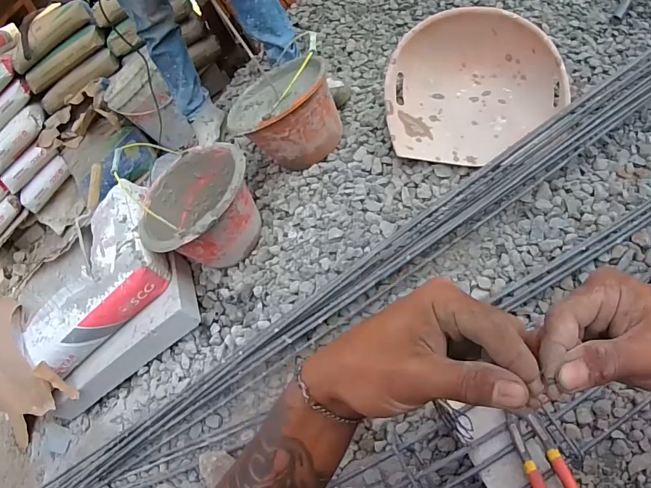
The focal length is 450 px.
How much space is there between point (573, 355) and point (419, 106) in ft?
3.010

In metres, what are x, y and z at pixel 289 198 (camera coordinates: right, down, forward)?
(-0.087, -0.106, 1.055)

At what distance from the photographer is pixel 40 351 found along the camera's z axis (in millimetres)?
899

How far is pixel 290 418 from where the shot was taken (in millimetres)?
252

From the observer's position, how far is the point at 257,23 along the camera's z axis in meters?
1.088

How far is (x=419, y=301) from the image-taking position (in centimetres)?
22.3

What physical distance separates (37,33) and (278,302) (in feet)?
4.498

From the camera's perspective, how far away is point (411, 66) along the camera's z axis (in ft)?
3.301

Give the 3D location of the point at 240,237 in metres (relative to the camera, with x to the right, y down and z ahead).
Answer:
(-0.191, -0.015, 0.990)

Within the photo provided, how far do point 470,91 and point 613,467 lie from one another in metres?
0.873

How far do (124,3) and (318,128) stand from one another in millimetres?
680

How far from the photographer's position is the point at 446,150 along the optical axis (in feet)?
3.089

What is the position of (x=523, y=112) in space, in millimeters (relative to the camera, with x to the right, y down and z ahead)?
(445, -310, 926)

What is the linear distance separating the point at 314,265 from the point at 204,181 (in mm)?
365

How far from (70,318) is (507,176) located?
0.993 metres

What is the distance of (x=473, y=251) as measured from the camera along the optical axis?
805 mm

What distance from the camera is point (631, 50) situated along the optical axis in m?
0.874

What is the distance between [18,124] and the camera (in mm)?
1378
